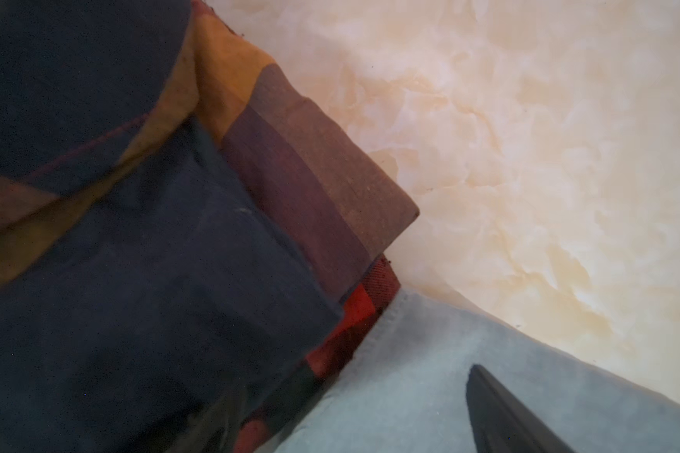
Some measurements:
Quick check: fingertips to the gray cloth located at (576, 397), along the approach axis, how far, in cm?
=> 2.1 centimetres
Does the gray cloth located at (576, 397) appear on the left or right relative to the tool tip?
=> right
